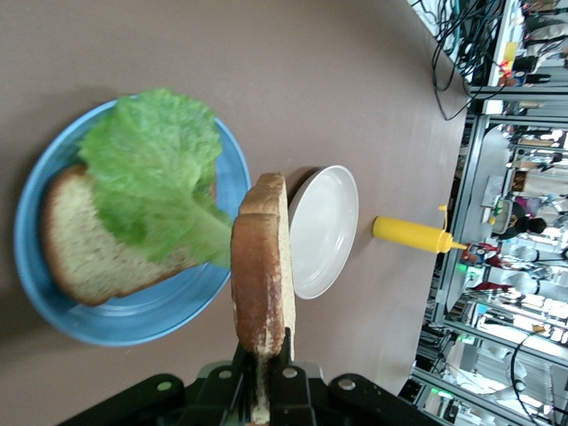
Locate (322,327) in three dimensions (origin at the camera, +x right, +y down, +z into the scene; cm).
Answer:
(6.6, 20.5, 63.4)

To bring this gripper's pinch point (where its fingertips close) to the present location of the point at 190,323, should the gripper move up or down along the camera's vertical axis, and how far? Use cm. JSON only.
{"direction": "down", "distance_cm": 5.0}

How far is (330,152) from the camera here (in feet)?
1.718

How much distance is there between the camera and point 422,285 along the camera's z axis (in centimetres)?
131.9

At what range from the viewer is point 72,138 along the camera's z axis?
21.9cm

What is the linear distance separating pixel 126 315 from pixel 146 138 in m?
0.149

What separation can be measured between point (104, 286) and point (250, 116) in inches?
8.59

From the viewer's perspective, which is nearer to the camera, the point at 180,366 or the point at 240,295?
the point at 240,295

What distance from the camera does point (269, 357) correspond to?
0.130 m

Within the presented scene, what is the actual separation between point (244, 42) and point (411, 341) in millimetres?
1342

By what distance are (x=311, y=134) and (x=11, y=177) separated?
341mm

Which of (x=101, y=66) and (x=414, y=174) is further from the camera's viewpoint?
(x=414, y=174)

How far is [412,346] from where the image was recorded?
1.409 m

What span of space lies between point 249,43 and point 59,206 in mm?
237

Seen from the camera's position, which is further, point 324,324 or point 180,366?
point 324,324

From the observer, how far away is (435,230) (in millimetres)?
681

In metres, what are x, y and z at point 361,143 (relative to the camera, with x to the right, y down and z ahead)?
(0.132, -0.129, 0.605)

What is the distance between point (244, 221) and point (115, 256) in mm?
165

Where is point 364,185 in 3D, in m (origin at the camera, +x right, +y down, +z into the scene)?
(0.148, -0.059, 0.656)

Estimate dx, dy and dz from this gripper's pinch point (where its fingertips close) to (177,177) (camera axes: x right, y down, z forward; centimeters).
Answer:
(-7.1, -9.2, 9.1)

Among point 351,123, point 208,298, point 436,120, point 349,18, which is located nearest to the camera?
point 208,298

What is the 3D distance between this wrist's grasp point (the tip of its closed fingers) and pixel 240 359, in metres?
0.036

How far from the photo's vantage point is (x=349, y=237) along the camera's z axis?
587 millimetres

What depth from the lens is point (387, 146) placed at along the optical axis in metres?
0.709

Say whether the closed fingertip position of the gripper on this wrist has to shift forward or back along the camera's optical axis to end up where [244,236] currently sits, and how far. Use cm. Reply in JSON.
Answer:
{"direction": "back", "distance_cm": 3.0}

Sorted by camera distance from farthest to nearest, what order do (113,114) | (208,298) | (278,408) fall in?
1. (208,298)
2. (113,114)
3. (278,408)

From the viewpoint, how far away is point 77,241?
0.762 ft
